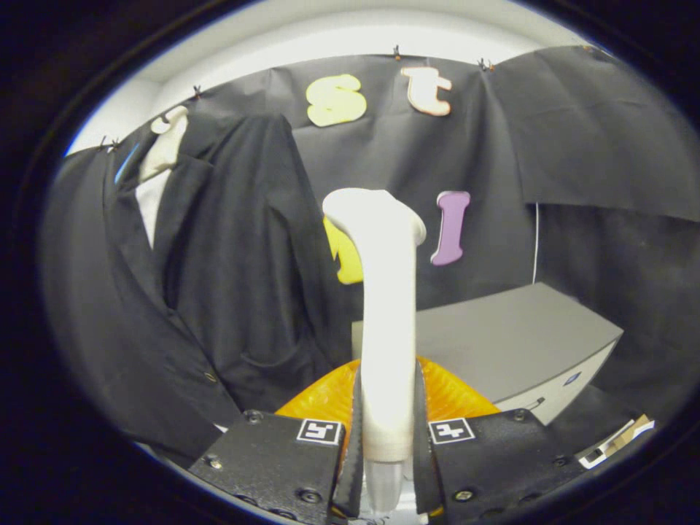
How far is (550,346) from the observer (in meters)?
0.285

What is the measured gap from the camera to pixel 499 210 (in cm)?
73.0

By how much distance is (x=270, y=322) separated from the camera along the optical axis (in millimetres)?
293

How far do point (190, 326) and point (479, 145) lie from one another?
0.986m

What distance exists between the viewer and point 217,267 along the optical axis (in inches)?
11.11

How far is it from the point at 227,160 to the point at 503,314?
60.7 cm

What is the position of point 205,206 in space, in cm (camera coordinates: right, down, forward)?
(-19.7, -8.6, 27.0)

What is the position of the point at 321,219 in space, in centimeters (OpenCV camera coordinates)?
(-4.3, -7.2, 34.0)

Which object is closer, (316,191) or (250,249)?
(250,249)

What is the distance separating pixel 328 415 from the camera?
79 mm

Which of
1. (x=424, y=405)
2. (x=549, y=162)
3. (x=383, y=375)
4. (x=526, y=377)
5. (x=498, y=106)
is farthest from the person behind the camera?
(x=498, y=106)

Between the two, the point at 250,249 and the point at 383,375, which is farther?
the point at 250,249

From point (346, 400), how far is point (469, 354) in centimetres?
34.6

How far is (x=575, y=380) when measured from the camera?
0.794ft

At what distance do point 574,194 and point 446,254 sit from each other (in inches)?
20.75

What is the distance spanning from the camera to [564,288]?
0.631 metres

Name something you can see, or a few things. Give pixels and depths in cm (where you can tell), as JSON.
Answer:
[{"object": "grey box", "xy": [516, 343], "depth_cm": 33.2}, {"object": "pale hanger form", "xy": [162, 149]}, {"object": "white garment steamer", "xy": [385, 313], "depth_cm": 13.2}, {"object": "dark jacket", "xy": [210, 277], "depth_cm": 28.3}]

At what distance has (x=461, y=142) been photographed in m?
0.659
